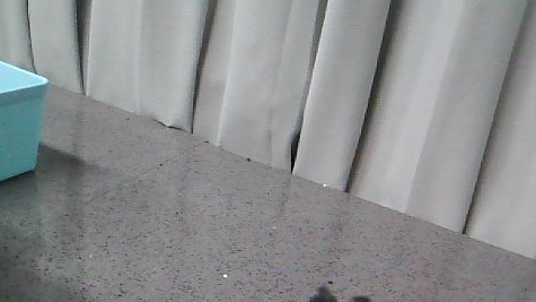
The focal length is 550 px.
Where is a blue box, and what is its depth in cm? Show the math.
Location: (10, 94)
Edges: (12, 66), (12, 175)
Size in pixels = 175 - 66 = 109 px
Actual size ≈ 11.6 cm
Depth = focal length × actual size / size in pixels = 550 × 11.6 / 109 = 58.5 cm
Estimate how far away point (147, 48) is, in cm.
75.9
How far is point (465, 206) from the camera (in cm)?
71.4
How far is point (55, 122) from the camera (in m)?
0.73
